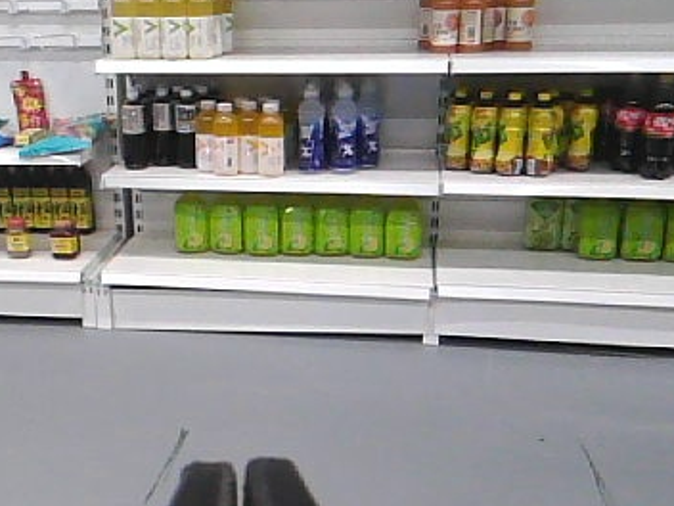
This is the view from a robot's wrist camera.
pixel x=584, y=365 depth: 2.36 m
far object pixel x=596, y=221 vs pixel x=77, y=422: pixel x=596, y=221
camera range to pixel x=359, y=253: 2.59 m
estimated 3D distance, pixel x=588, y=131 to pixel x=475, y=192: 0.32 m
